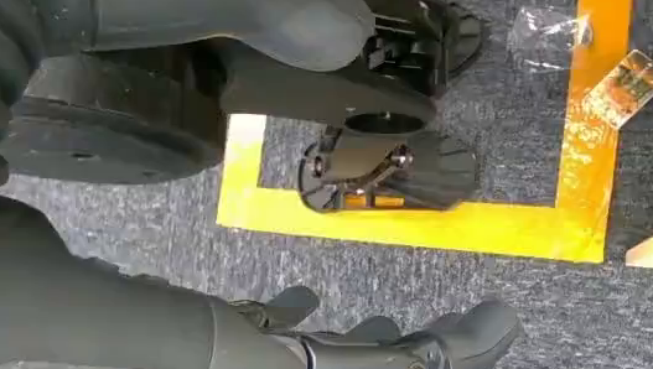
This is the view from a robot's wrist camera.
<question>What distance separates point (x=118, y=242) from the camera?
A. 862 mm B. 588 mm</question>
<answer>A.</answer>
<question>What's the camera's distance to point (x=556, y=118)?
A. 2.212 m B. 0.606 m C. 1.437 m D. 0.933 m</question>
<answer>B.</answer>
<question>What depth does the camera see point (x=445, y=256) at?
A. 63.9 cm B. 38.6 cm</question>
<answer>A.</answer>
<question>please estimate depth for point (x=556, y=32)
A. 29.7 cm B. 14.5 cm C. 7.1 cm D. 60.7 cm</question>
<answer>D.</answer>
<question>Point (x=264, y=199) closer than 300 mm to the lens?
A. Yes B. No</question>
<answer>B.</answer>
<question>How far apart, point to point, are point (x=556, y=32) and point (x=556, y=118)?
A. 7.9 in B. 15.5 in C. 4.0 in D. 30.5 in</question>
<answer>C.</answer>
